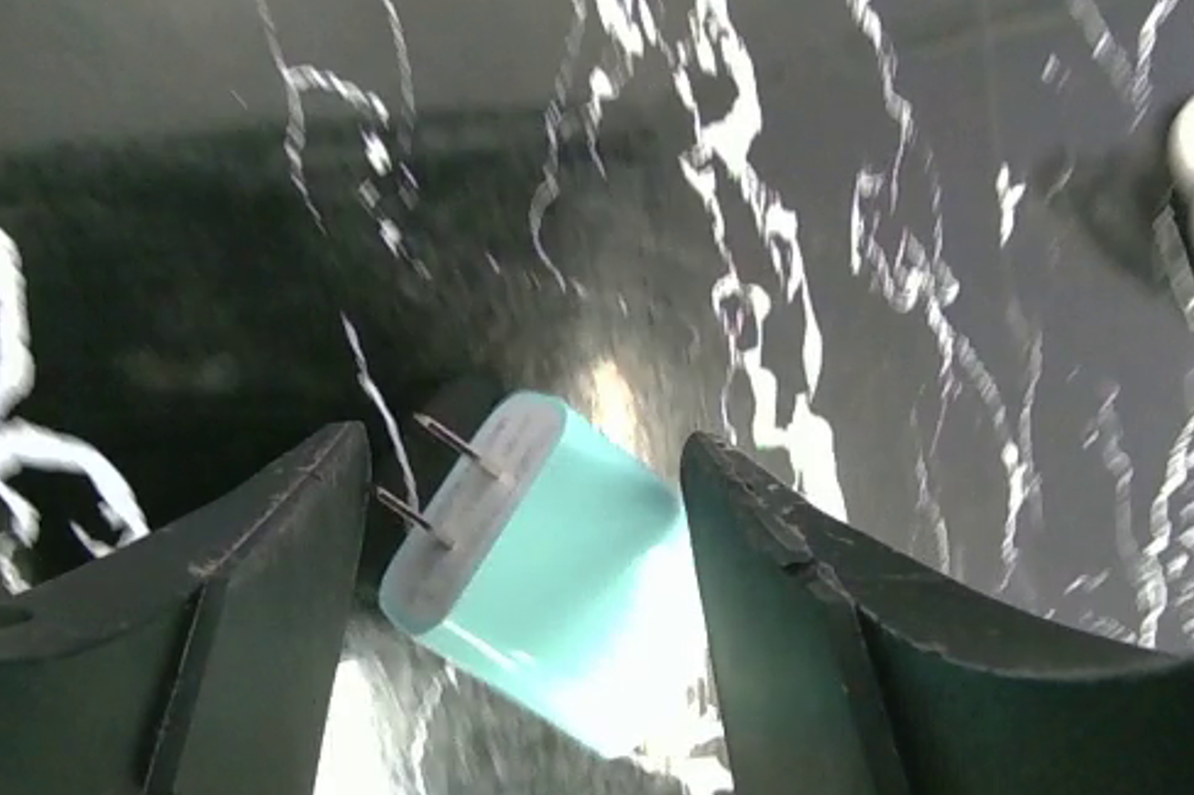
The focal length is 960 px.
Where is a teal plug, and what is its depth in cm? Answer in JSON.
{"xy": [544, 571], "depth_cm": 14.3}
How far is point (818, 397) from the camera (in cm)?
19.9
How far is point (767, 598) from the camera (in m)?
0.102
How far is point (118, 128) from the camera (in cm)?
13.6
